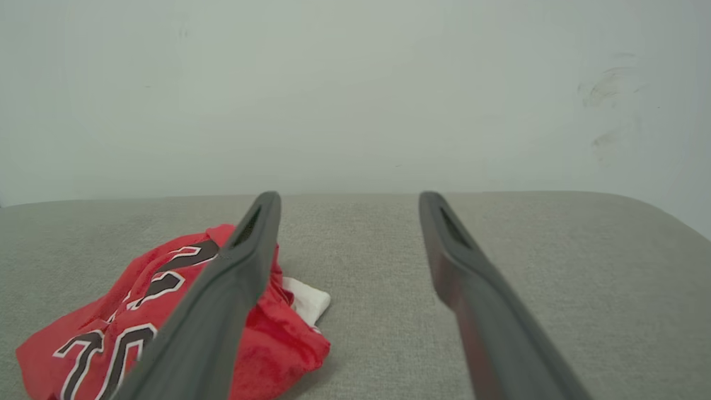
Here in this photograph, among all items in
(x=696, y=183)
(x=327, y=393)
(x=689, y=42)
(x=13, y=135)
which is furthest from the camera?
(x=13, y=135)

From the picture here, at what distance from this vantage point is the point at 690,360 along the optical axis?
24.7 cm

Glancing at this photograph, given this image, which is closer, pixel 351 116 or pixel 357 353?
pixel 357 353

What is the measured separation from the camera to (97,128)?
716mm

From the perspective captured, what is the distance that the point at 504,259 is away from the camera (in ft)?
1.16

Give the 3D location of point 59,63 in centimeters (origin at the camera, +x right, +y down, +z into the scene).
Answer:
(-60.9, -27.9, 65.9)

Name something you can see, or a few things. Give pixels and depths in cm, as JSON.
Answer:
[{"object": "garment", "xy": [106, 340], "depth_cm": 19.9}]

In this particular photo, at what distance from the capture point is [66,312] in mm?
310

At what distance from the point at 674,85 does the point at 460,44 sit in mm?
367

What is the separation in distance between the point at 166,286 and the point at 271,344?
7.8 centimetres

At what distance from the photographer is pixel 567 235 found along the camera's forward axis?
1.274 feet

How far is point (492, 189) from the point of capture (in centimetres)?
68.6

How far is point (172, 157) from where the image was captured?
28.64 inches

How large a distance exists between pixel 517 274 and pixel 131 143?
30.41 inches

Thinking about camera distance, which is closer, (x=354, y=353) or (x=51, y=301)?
(x=354, y=353)

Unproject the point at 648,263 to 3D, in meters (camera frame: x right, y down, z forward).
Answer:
(0.289, 0.062, 0.343)

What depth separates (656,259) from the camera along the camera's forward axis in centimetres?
34.9

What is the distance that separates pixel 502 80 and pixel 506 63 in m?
0.03
